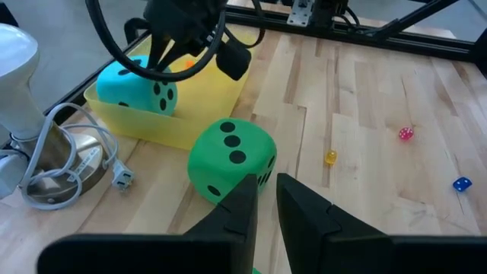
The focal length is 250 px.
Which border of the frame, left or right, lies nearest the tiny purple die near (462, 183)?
Right

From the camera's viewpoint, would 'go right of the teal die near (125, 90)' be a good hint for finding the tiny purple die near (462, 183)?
Yes

